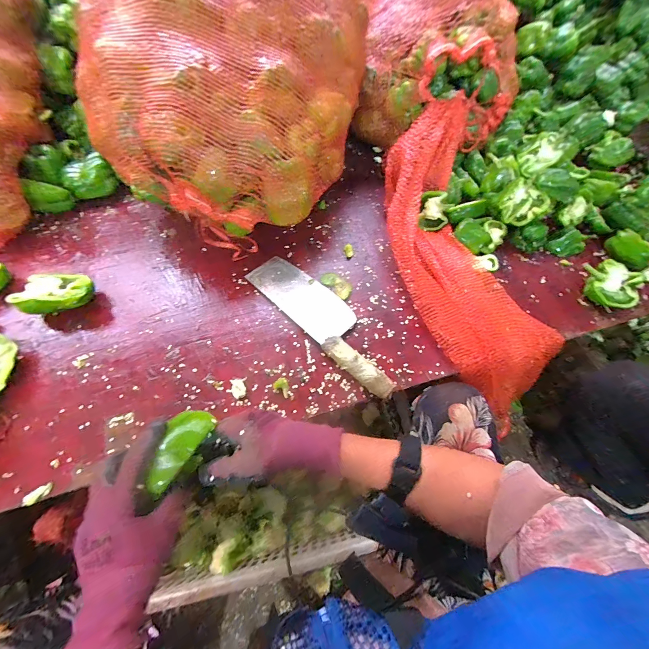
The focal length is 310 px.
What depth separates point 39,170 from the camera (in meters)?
0.60

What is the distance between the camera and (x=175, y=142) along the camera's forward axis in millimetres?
417

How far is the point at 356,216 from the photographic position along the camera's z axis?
2.139 ft

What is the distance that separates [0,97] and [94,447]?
656mm

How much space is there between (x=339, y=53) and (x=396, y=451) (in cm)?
59.7

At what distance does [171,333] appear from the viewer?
0.51m

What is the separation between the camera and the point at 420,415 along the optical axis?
39.8 cm

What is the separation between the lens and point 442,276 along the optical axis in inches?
21.65

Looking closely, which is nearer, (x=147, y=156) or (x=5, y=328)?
(x=147, y=156)

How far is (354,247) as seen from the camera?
613 mm

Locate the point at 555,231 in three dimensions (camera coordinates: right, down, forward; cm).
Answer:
(44.8, -18.0, 59.6)

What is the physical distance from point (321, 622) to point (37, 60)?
100.8 cm

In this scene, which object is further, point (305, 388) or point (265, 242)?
point (265, 242)

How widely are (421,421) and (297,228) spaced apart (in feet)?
1.44

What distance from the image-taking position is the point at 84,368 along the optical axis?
0.48 metres

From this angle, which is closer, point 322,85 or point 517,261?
point 322,85

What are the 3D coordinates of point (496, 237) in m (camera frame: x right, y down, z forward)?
(0.330, -0.166, 0.587)

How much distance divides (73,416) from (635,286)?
928mm

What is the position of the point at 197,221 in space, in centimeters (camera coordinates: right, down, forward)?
(-22.6, -18.4, 55.5)

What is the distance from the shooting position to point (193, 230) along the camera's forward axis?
56.7cm

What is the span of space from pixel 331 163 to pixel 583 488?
2.770 feet
